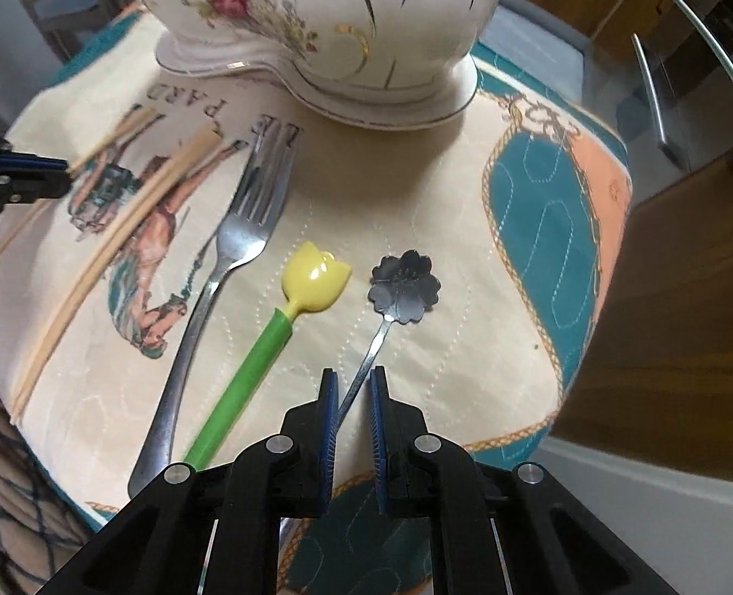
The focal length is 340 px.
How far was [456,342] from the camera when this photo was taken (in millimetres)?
133

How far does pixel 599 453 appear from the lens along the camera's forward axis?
0.229 metres

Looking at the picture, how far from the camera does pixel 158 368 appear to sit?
0.393 feet

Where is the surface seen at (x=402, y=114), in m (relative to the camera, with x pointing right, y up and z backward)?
(0.016, 0.077, -0.126)

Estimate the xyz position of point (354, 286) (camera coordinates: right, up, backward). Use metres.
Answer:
(-0.005, 0.004, -0.134)

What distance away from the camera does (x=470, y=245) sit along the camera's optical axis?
0.466ft

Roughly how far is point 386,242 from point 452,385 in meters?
0.065

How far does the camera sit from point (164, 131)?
0.139 meters

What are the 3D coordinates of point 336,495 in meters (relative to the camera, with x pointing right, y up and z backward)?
(-0.011, -0.080, -0.117)

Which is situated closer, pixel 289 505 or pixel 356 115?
pixel 289 505

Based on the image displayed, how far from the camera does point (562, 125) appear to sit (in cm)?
16.0

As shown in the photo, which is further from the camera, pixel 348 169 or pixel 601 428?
pixel 601 428

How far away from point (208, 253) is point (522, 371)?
0.145 m

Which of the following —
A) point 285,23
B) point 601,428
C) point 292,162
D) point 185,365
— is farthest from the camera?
point 601,428

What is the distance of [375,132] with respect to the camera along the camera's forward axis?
0.490 ft

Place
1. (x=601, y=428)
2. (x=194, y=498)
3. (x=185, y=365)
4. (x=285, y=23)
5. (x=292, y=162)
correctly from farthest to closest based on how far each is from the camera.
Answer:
1. (x=601, y=428)
2. (x=292, y=162)
3. (x=185, y=365)
4. (x=285, y=23)
5. (x=194, y=498)

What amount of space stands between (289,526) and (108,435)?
92 millimetres

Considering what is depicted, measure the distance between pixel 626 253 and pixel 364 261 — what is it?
1.788 feet

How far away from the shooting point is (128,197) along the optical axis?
0.130 meters

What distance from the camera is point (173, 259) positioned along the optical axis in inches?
5.07

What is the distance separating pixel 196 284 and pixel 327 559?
13.3cm

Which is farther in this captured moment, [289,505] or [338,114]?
[338,114]

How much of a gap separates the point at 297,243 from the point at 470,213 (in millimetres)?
79
